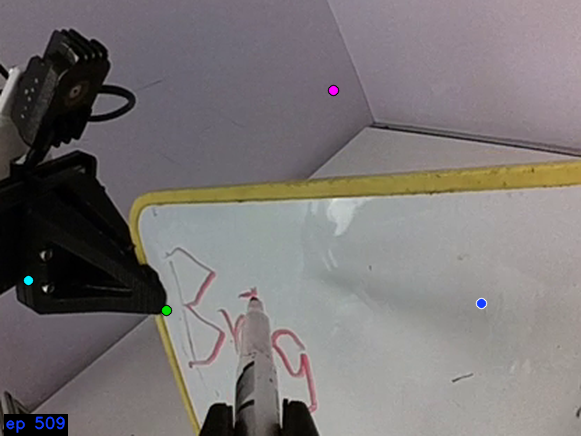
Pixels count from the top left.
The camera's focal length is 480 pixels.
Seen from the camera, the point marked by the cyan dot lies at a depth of 223 mm.
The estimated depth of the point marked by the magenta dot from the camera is 784 mm.
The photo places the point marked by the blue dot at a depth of 148 mm.
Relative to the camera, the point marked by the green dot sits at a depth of 223 mm.
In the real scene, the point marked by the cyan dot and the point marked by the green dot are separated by 77 mm, point to point.
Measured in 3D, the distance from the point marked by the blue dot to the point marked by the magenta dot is 680 mm.
